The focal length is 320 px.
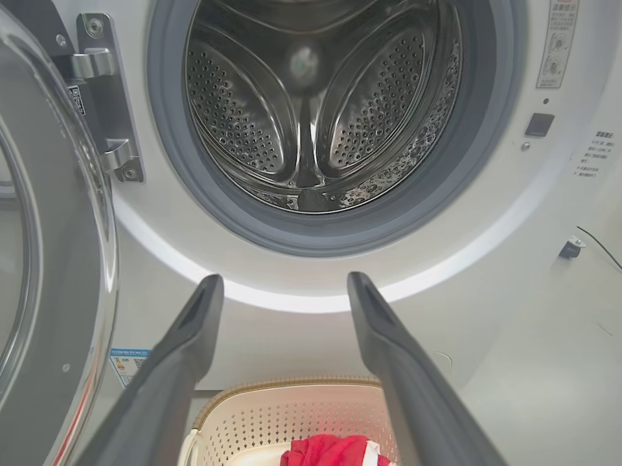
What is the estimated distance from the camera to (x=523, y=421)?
54.5cm

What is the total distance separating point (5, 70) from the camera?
0.138m

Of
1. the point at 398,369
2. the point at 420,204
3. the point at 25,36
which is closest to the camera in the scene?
the point at 398,369

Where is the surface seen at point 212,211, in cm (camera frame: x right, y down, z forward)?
(-10.1, -2.2, 32.1)

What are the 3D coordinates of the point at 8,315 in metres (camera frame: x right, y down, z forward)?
(-0.176, 0.049, 0.166)

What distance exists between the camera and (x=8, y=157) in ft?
0.491

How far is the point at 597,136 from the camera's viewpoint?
0.298 metres

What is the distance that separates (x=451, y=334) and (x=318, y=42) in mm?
502

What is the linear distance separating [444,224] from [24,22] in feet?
1.266

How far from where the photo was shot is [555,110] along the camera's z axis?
0.298m

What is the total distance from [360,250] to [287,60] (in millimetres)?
384

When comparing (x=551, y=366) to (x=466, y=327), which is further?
(x=551, y=366)

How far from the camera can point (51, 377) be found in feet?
0.642

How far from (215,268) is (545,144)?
1.189 feet

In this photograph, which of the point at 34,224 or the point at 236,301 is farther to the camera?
the point at 236,301

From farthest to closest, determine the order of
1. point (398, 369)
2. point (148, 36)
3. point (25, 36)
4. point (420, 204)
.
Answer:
point (420, 204) > point (148, 36) > point (25, 36) > point (398, 369)

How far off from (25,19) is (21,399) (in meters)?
0.225

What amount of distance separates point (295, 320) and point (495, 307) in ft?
0.849

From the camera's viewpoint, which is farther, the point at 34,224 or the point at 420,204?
the point at 420,204

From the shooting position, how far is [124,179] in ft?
0.943

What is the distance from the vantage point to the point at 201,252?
1.158 feet

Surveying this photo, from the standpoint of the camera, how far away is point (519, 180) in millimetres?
337

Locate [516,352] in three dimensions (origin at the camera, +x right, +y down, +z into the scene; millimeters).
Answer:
(410, 240, 665)
